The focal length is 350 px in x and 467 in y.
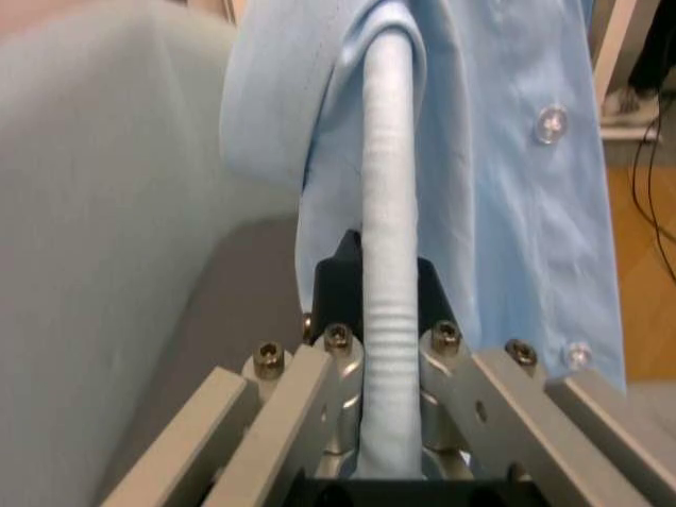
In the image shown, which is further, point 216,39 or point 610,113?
point 610,113

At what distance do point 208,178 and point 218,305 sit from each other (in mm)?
201

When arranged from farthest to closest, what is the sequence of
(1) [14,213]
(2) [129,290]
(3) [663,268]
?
(3) [663,268]
(2) [129,290]
(1) [14,213]

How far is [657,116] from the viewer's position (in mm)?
1417

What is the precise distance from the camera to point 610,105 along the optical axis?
144.1 centimetres

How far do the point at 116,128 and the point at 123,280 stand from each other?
171 mm

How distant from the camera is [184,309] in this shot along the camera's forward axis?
642 millimetres

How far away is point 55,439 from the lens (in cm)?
41.8

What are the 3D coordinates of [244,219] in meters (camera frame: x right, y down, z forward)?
(-0.207, -0.056, 0.764)

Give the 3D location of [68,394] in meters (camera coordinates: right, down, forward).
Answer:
(-0.346, 0.136, 0.433)

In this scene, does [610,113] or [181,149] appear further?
[610,113]

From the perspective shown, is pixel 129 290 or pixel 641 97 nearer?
pixel 129 290

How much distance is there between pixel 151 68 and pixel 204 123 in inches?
4.35

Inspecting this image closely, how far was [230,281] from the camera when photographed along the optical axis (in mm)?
670

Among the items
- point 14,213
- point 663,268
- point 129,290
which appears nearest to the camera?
point 14,213

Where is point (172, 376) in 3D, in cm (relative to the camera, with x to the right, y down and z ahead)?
(-27.1, 15.2, 55.9)

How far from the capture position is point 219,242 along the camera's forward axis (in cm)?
74.2

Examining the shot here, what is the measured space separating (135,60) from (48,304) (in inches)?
12.29

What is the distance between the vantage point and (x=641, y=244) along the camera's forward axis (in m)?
1.12

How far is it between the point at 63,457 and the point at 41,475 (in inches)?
0.97

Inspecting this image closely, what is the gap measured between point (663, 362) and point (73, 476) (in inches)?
50.01

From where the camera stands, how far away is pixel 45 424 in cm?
40.6

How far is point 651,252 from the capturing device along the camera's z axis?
3.596 ft
